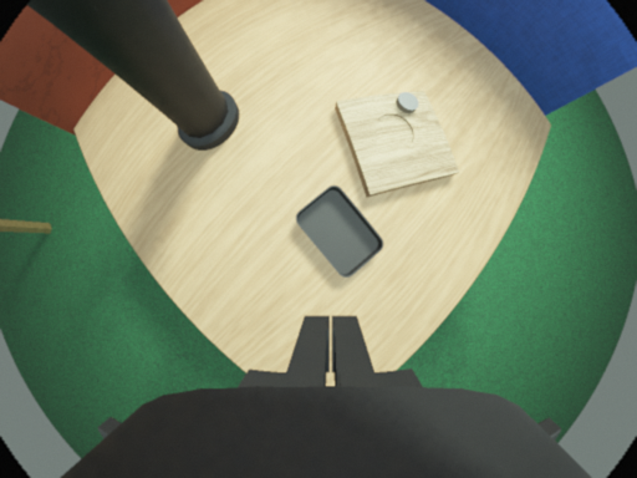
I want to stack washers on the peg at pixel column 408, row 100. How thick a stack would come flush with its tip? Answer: 1.0 centimetres
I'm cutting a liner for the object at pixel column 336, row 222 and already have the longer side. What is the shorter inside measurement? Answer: 6.0 centimetres
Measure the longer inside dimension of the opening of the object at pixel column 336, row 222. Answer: 9.0 centimetres
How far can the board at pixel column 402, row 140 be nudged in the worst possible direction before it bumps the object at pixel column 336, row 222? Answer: 2.2 centimetres
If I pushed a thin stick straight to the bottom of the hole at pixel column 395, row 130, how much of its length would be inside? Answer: 0.3 centimetres
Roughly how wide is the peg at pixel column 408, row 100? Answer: 2.9 centimetres
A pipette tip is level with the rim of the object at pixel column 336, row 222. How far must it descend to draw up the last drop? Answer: 1.9 centimetres
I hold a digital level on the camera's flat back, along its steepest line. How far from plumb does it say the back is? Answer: 88 deg
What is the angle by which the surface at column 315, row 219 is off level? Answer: 0 deg
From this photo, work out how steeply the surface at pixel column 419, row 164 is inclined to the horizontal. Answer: 0 deg
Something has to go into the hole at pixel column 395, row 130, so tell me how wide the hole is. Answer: 5.2 centimetres
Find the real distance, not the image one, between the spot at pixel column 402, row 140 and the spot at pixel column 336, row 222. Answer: 13.6 centimetres
